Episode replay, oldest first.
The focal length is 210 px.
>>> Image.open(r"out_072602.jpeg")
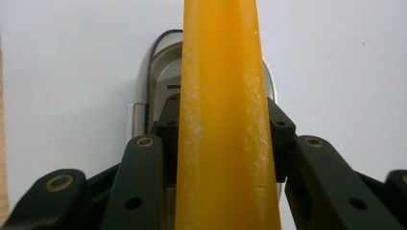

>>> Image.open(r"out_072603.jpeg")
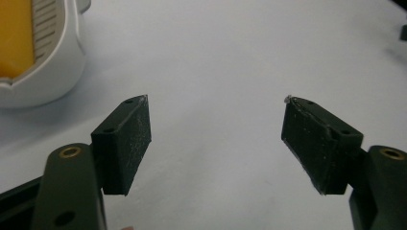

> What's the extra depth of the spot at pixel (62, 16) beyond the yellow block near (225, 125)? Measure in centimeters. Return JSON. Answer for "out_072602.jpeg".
{"answer_cm": 8.4}
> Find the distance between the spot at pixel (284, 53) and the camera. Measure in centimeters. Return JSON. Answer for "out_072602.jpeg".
{"answer_cm": 21.2}
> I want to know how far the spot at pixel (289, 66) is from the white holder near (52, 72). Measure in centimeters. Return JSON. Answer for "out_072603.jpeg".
{"answer_cm": 23.5}
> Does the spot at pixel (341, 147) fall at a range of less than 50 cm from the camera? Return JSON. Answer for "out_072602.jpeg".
{"answer": true}
